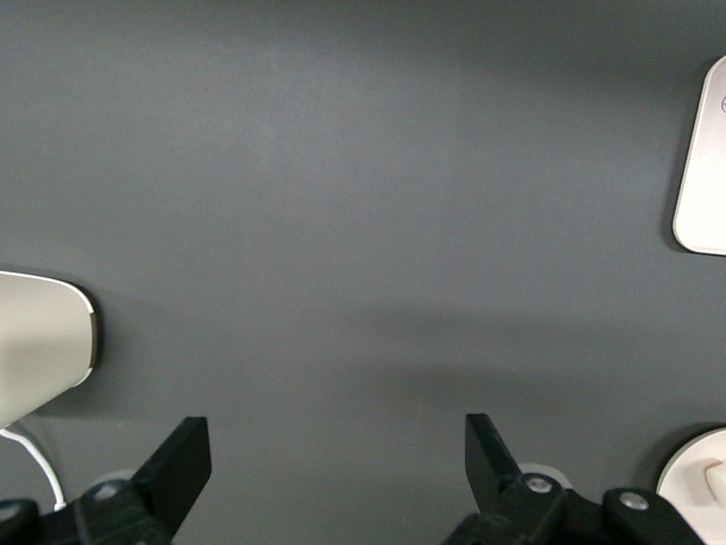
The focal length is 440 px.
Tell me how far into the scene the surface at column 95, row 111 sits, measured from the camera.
49.3 centimeters
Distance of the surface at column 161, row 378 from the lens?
54.9 centimeters
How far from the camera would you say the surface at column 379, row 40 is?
48.0 centimeters
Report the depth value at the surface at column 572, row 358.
54.4 centimeters
